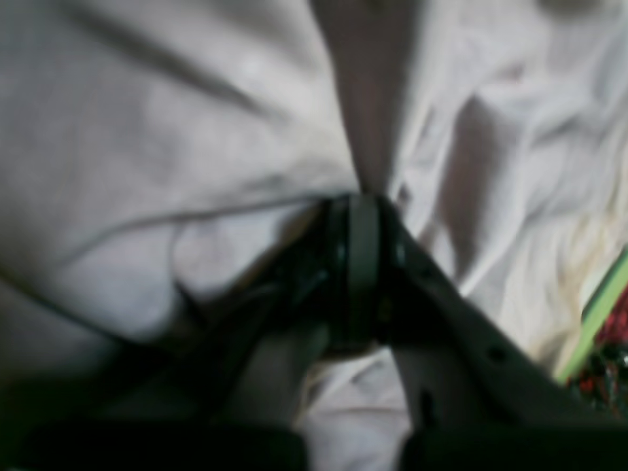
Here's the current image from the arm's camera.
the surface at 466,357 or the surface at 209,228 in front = The surface at 466,357.
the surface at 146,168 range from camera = 7.5 centimetres.
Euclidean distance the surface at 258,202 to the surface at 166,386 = 4.8 centimetres.
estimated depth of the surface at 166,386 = 5.8 centimetres.
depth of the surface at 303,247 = 9.5 centimetres.
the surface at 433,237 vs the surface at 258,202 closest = The surface at 258,202.
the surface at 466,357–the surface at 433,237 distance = 8.8 centimetres.
